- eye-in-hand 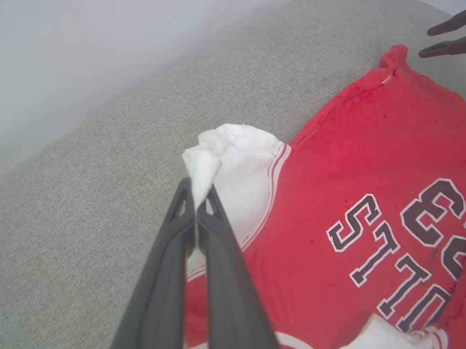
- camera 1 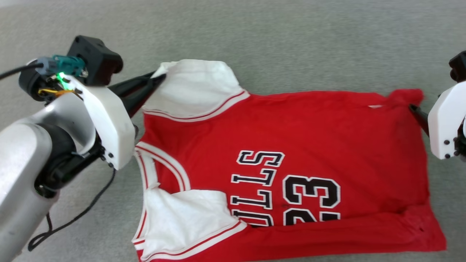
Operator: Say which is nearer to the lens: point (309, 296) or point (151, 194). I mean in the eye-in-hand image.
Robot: point (309, 296)
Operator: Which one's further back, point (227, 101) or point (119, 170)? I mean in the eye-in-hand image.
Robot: point (227, 101)
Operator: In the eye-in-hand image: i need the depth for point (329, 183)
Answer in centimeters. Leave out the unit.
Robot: 26.2
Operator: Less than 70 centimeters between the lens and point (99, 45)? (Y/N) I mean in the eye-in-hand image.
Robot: Y
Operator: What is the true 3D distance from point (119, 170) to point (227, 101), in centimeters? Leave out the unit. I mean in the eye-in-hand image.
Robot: 16.4
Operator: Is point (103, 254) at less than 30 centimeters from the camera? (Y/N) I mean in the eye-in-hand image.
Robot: Y
